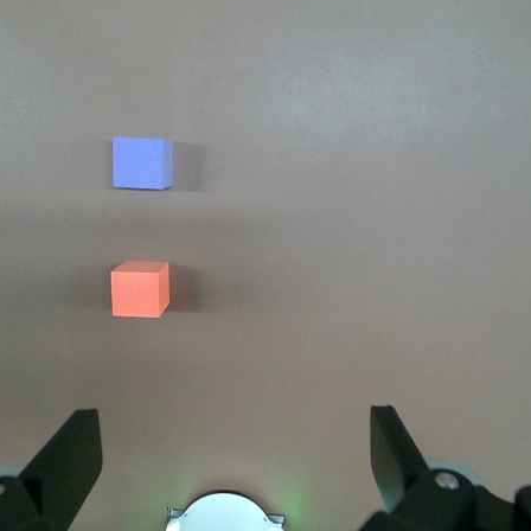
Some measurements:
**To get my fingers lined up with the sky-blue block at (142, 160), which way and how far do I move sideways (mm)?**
Something like 135 millimetres to the left.

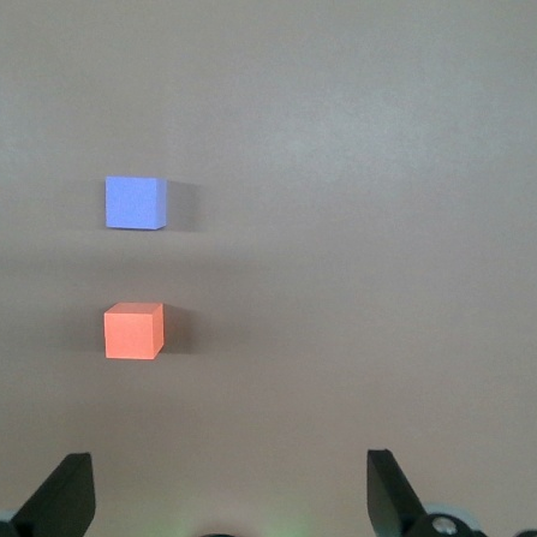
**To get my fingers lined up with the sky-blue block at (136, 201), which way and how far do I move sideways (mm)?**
Something like 134 millimetres to the left.

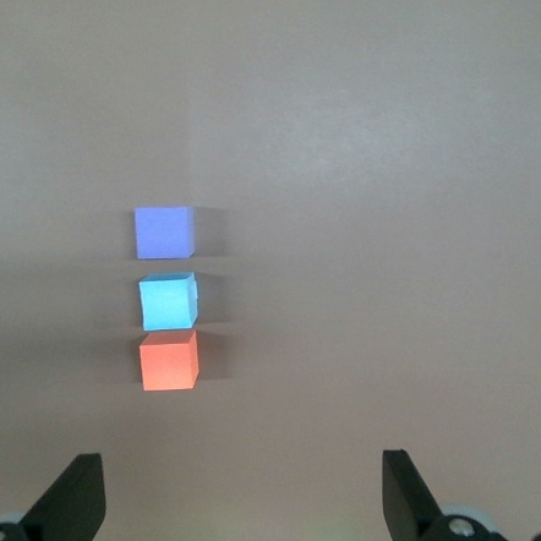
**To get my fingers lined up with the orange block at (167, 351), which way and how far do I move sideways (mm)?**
Something like 119 millimetres to the left.

